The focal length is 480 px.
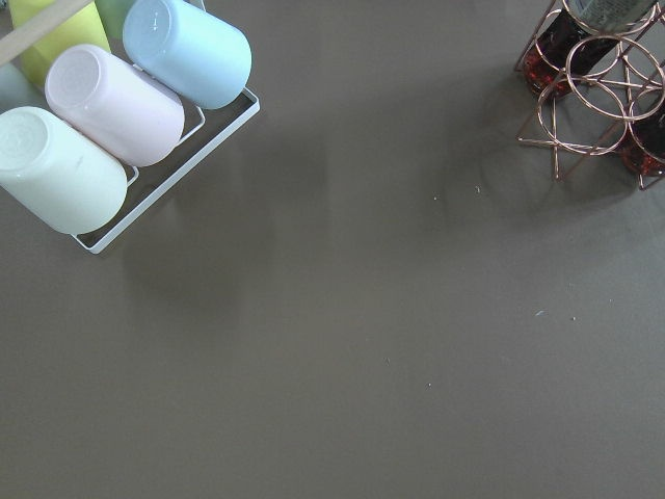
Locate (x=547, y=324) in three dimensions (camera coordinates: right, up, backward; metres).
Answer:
(0.202, -0.068, -0.456)

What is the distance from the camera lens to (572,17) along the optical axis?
42.9 cm

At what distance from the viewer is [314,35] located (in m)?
0.548

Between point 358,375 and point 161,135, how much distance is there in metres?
0.266

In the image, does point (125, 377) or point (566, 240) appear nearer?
point (125, 377)

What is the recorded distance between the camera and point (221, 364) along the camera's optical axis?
438 mm

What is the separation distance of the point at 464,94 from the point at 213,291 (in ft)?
1.117

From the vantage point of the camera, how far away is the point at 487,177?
1.643 ft

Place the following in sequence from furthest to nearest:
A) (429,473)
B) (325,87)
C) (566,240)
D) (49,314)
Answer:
(325,87), (566,240), (49,314), (429,473)

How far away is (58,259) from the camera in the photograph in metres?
0.463

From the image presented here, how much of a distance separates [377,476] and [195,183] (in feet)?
1.067

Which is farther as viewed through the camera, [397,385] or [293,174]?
[293,174]

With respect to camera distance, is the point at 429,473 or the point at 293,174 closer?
the point at 429,473

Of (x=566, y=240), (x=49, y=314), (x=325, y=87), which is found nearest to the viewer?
(x=49, y=314)

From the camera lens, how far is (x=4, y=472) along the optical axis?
0.406 m

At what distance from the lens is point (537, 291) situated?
466 millimetres

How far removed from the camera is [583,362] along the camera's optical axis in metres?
0.446

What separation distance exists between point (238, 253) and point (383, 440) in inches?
8.58

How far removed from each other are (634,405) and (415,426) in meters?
0.201

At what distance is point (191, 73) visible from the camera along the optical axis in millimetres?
381

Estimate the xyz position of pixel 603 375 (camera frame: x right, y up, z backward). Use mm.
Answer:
(248, -113, -443)

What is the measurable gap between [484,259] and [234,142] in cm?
28.1

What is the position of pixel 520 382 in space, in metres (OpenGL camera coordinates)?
(0.170, -0.118, -0.440)
